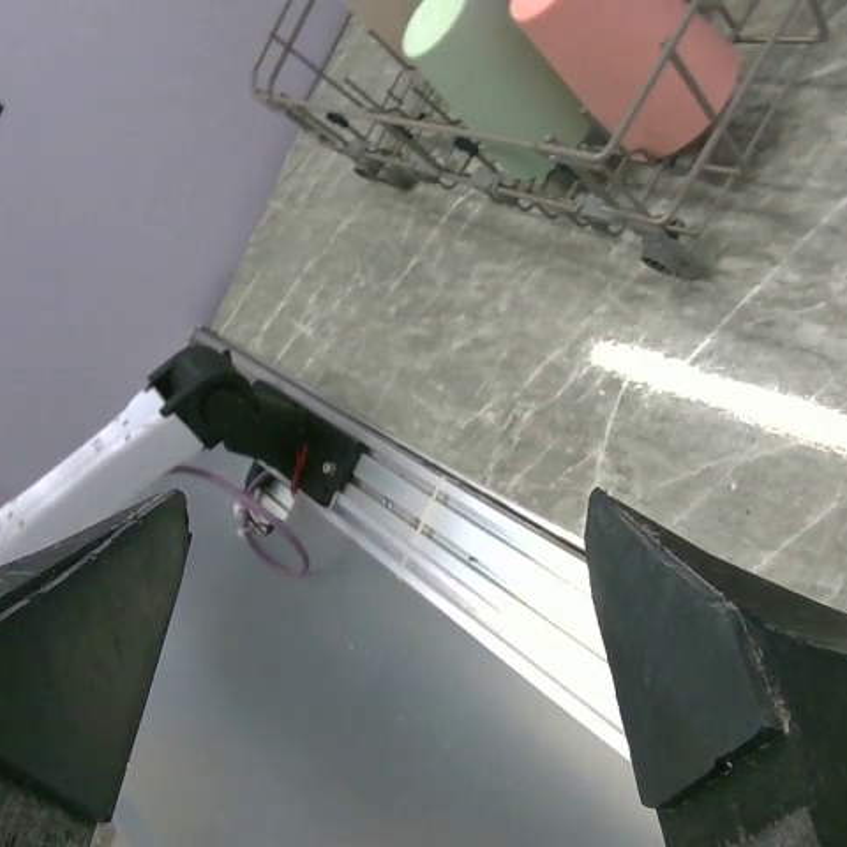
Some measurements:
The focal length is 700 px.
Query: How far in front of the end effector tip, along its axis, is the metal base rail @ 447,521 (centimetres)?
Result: 21.0
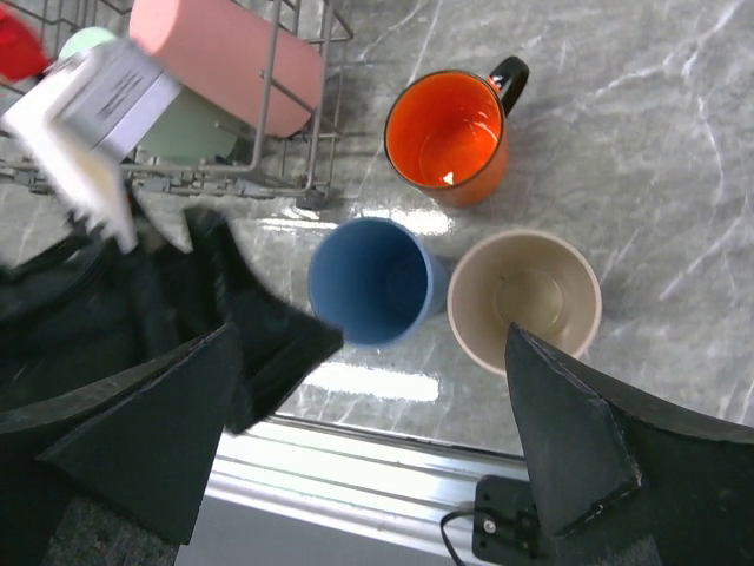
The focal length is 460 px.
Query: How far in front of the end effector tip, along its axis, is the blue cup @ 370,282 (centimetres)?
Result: 16.7
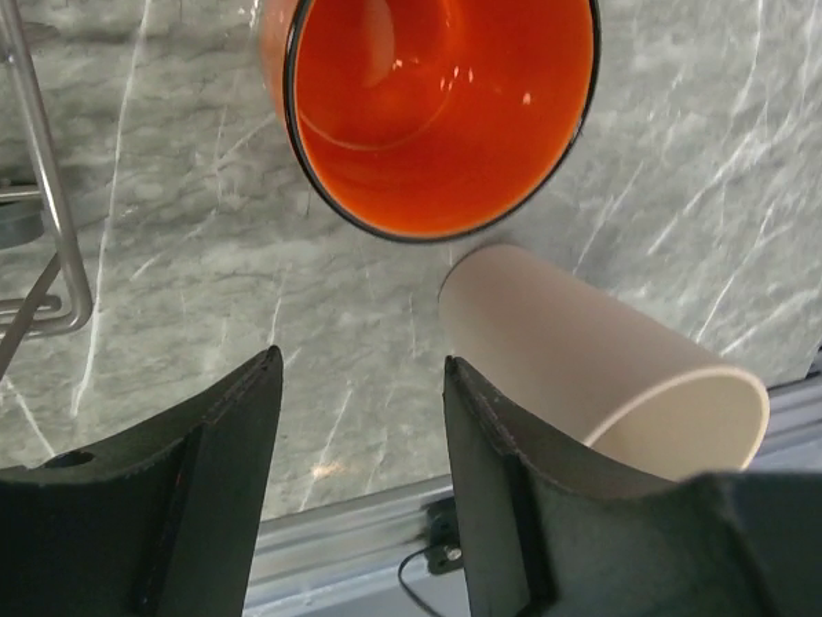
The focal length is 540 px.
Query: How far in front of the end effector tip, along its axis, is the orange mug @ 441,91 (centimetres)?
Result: 12.2
